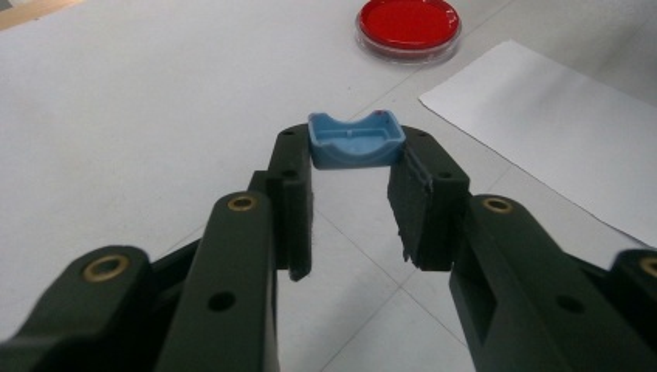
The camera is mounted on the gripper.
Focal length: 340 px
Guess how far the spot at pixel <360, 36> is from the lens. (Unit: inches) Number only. 10.6
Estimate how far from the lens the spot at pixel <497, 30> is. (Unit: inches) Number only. 10.6
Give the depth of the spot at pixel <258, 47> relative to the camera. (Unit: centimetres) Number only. 26.6
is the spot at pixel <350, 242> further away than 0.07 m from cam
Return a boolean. true
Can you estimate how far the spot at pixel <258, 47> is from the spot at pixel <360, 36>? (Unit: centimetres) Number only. 8.2
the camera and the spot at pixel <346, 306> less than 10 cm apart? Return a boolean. false
